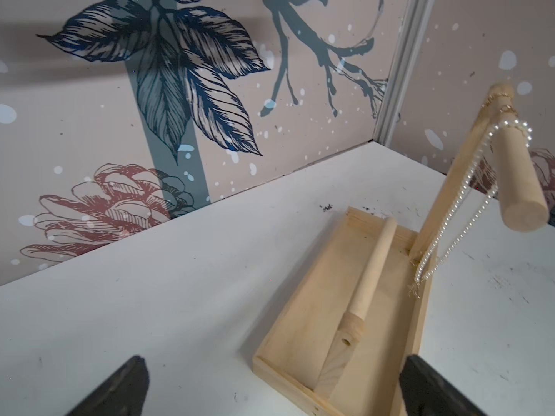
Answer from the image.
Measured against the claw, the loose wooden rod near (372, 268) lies right.
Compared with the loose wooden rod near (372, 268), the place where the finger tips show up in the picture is lower.
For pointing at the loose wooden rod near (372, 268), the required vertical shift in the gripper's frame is down.
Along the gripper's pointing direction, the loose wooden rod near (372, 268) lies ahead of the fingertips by 117 mm.
